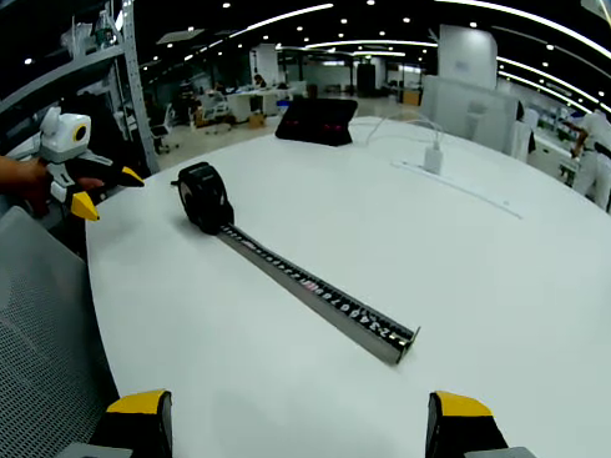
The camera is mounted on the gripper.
Prompt: The surface at column 269, row 209 is how far from the camera (metres)?
Response: 0.36m.

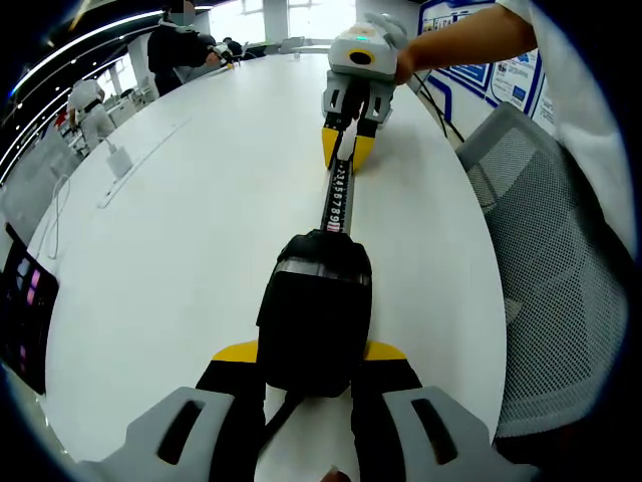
Prompt: The surface at column 392, row 350 is how far from the camera (metres)?
Response: 0.09m.

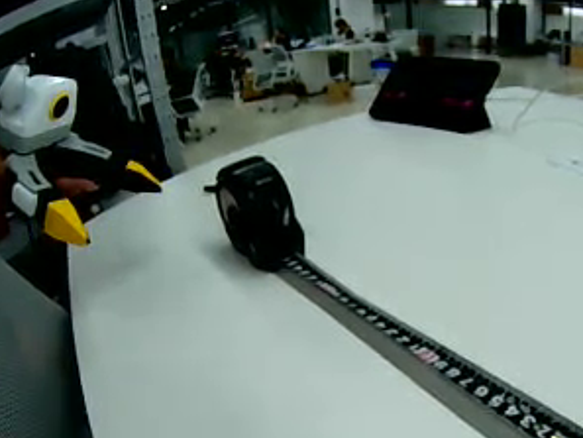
Prompt: The surface at column 426, row 16 is how far from the camera (metres)?
Response: 5.25m.

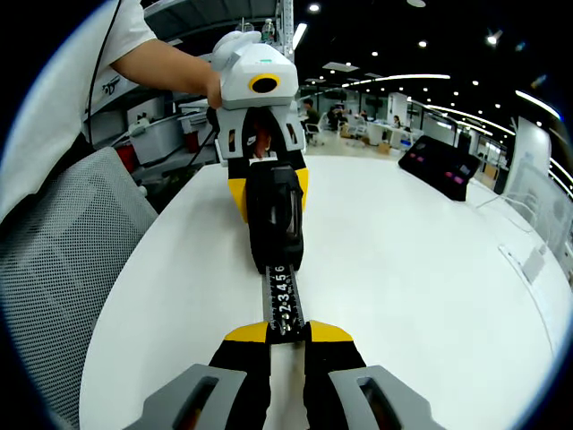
Prompt: The surface at column 427, row 206 is how far from the camera (metres)?
Response: 0.29m.

